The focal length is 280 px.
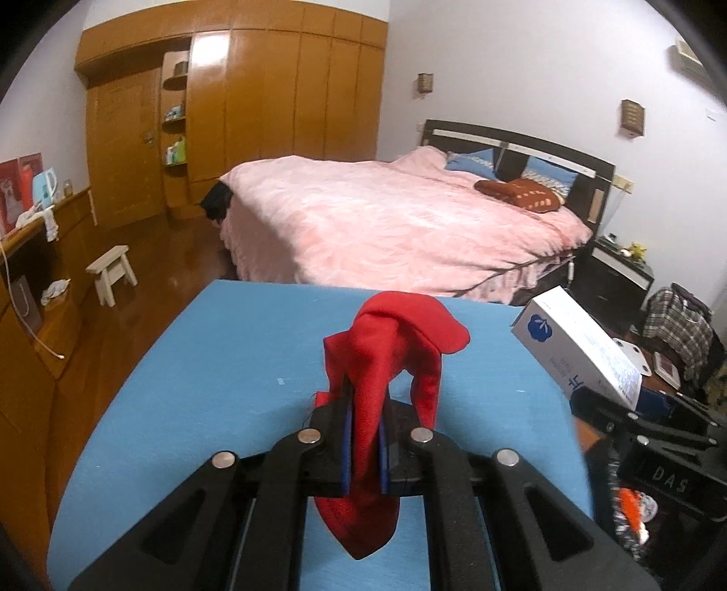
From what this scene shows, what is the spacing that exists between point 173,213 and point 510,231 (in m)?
3.04

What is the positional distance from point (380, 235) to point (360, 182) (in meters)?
0.69

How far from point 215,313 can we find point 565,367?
1.434 ft

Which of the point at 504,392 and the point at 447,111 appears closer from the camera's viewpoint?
the point at 504,392

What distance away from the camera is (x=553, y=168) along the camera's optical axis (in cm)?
149.0

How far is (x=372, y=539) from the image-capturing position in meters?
0.08

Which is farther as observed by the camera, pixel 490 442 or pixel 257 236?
pixel 257 236

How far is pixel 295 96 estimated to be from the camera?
2244mm

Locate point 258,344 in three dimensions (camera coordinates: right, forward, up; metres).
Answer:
(-0.137, 0.344, -0.045)

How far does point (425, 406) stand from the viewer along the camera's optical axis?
122 mm

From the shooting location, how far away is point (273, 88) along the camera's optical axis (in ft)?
6.78

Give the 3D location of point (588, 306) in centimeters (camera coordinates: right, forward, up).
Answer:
(148.8, 140.0, 2.5)

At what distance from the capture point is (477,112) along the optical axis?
1.92m

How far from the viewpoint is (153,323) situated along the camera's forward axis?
3.553 feet

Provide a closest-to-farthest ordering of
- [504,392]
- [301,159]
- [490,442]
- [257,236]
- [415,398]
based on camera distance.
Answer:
[415,398] < [490,442] < [504,392] < [257,236] < [301,159]

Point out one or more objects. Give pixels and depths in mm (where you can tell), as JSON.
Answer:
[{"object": "small white stool", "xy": [111, 272]}, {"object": "pink quilt", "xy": [390, 227], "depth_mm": 660}, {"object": "dark headboard", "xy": [523, 146], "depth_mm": 1685}, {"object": "built-in wooden wardrobe", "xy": [273, 99], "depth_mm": 2145}]

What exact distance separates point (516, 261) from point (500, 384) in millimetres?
709

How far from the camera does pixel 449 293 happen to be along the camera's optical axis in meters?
0.67
